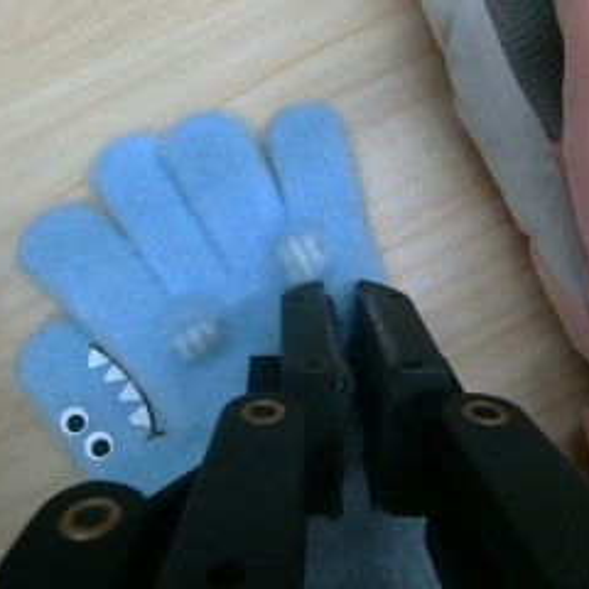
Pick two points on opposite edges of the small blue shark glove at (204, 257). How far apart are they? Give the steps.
Physical span ≈ 9.3 cm
Edges: (40, 407), (341, 133)
Span in the image = √((341 - 40)² + (407 - 133)²) = 407 px
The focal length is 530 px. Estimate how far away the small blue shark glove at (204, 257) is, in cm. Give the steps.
Distance = focal length · physical span / span in the image = 530 · 9.3 / 407 = 12.1 cm
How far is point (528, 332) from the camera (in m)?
0.11
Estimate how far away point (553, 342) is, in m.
0.11
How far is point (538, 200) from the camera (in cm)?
10.9
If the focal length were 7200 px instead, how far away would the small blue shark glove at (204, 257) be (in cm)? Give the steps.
Distance = focal length · physical span / span in the image = 7200 · 9.3 / 407 = 164.5 cm
